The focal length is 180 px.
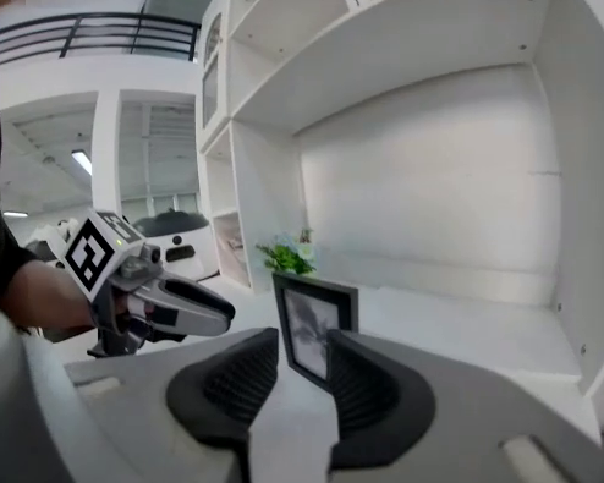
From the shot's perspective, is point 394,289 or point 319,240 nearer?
point 394,289

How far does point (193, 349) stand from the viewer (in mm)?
66

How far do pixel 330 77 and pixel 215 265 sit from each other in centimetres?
111.9

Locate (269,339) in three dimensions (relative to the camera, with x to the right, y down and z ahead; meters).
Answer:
(-0.019, 0.057, 0.099)

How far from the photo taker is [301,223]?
0.652 meters

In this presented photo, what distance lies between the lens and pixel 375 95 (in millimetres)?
396

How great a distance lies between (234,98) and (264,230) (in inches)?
16.24

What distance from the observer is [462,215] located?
32.3 centimetres

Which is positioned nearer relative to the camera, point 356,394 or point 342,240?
point 356,394

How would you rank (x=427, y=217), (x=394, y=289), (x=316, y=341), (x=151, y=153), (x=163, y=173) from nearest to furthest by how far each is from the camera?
(x=316, y=341) < (x=427, y=217) < (x=394, y=289) < (x=151, y=153) < (x=163, y=173)

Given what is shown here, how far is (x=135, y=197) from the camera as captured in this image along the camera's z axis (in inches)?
128.77

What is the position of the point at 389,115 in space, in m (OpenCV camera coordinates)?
(0.223, -0.321, 0.389)

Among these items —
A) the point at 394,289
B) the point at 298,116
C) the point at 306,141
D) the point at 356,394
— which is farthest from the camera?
the point at 306,141

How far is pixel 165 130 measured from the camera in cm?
219.9

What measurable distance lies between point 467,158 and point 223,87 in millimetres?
670

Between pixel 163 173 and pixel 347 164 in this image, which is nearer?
pixel 347 164

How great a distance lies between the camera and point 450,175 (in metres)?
0.327

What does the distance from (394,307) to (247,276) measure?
416 millimetres

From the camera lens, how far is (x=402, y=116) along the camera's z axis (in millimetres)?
367

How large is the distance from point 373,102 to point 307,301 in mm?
522

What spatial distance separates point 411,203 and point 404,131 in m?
0.180

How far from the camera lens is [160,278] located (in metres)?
0.192

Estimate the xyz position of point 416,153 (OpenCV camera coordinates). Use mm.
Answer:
(270, -208, 370)
